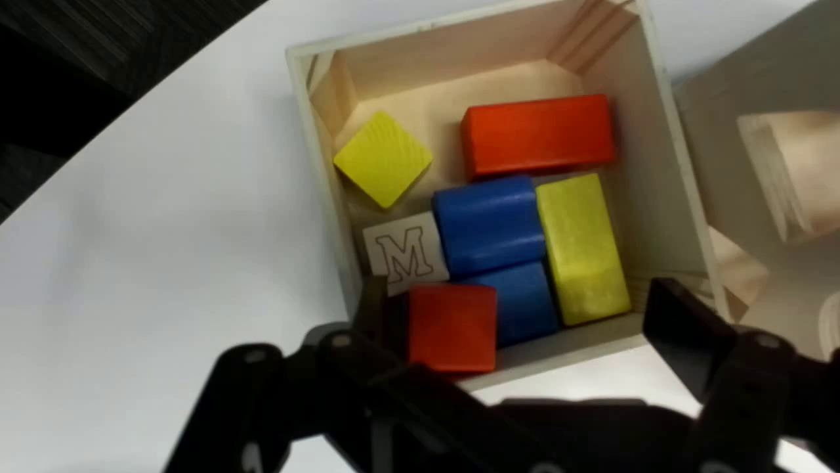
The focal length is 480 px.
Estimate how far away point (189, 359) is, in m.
0.222
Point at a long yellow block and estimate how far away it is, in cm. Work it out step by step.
Position in the image: (583, 249)
Opposite edges: (564, 179), (598, 319)
Size in the image = √((598 − 564)² + (319 − 179)²) = 144 px
Real size ≈ 5.9 cm
Distance from the camera = focal length × real size / size in the image = 480 × 5.9 / 144 = 19.7 cm
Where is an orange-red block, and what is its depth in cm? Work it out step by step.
Position in the image: (453, 327)
Opposite edges: (452, 284), (452, 373)
Size in the image = 373 − 284 = 89 px
Real size ≈ 3.0 cm
Distance from the camera = focal length × real size / size in the image = 480 × 3.0 / 89 = 16.2 cm
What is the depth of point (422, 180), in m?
0.226
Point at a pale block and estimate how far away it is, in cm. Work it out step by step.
Position in the image: (405, 253)
Opposite edges: (369, 264), (441, 245)
Size in the image = √((441 − 369)² + (264 − 245)²) = 74 px
Real size ≈ 3.0 cm
Distance from the camera = focal length × real size / size in the image = 480 × 3.0 / 74 = 19.5 cm
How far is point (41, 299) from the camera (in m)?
0.219
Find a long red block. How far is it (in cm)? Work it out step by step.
Position in the image: (538, 134)
Opposite edges: (534, 100), (542, 175)
Size in the image = √((542 − 534)² + (175 − 100)²) = 75 px
Real size ≈ 3.1 cm
Distance from the camera = focal length × real size / size in the image = 480 × 3.1 / 75 = 19.8 cm
